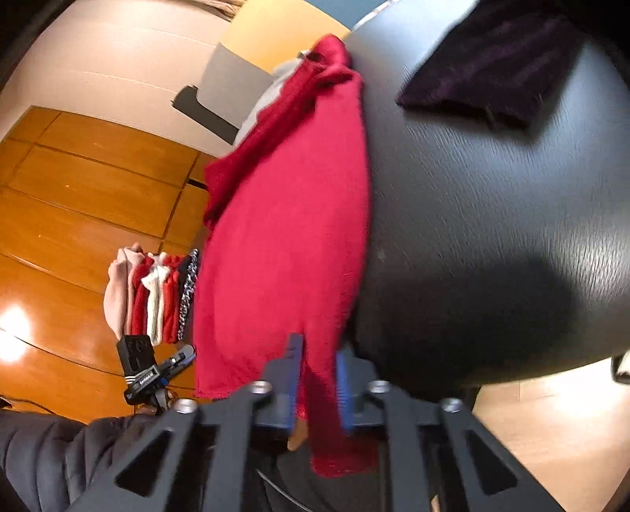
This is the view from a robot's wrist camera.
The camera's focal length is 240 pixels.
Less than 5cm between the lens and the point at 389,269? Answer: Nope
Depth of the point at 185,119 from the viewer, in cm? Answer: Roughly 121cm
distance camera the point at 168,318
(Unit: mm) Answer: Roughly 574mm
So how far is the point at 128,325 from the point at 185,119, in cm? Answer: Roughly 143cm
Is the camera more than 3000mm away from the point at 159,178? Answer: Nope
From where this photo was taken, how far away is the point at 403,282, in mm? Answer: Roughly 104mm
